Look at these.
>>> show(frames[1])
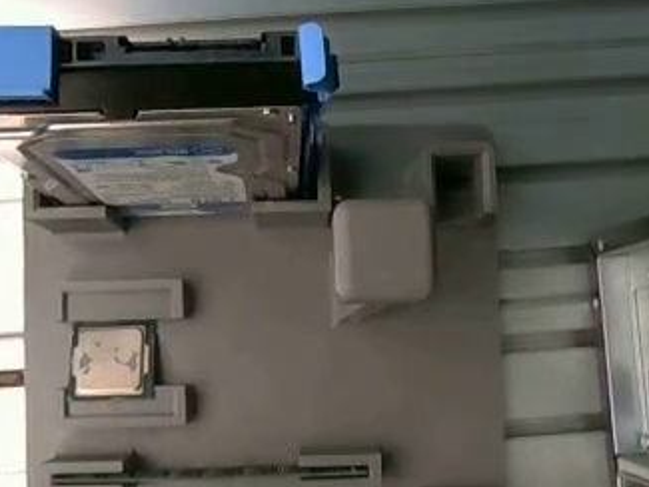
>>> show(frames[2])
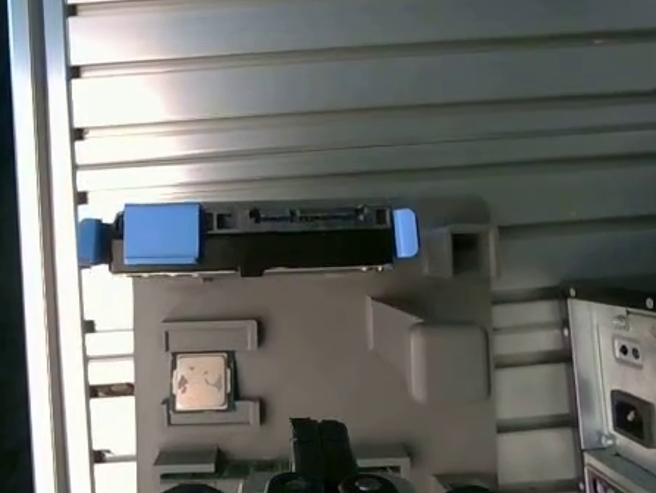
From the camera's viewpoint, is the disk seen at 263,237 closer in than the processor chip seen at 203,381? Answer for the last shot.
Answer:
yes
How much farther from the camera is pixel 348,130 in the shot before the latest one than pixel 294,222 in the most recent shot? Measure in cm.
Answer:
17.1 centimeters
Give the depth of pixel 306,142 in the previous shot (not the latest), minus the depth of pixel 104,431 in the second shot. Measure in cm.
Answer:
-8.9 centimeters
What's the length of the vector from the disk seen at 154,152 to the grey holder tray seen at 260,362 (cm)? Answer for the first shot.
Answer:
approximately 13.7 centimeters
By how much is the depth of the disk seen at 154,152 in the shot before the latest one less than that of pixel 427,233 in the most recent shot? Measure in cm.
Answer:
9.8 centimeters
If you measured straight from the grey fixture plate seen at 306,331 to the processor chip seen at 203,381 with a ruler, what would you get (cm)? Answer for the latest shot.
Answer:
approximately 6.8 centimeters
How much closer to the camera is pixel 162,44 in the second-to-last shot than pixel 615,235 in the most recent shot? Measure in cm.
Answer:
15.9 centimeters
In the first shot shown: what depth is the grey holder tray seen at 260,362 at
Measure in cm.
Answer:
approximately 35.9 centimeters
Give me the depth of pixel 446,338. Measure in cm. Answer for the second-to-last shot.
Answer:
approximately 36.5 centimeters
